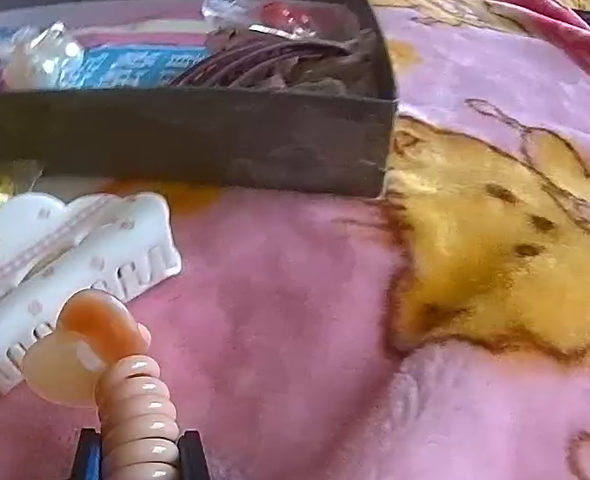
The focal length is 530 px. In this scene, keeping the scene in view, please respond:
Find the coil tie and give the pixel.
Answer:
[138,440]

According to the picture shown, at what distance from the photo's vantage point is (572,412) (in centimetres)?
14.1

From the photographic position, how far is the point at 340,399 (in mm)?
134

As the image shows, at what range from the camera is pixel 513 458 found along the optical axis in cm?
12.4

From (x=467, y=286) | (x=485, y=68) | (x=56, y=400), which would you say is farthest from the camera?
(x=485, y=68)

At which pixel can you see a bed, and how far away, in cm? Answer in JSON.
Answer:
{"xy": [528, 312], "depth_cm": 14.9}

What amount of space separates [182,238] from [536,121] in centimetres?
22.4

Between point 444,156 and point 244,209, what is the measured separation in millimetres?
103

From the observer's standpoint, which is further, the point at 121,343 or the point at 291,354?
the point at 291,354

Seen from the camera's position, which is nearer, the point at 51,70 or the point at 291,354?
the point at 291,354

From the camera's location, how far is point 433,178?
220mm

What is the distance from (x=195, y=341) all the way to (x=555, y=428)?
0.366 ft

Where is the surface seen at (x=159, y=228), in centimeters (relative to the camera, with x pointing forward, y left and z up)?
(14.6, 3.8, 0.3)

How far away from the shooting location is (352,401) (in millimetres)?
134

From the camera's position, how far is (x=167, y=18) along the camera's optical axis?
1.192ft

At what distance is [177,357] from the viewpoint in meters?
0.144

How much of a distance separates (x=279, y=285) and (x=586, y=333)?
10.7 cm

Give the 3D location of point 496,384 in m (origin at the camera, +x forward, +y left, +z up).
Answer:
(0.128, -0.055, -0.034)

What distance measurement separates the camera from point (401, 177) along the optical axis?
8.54 inches
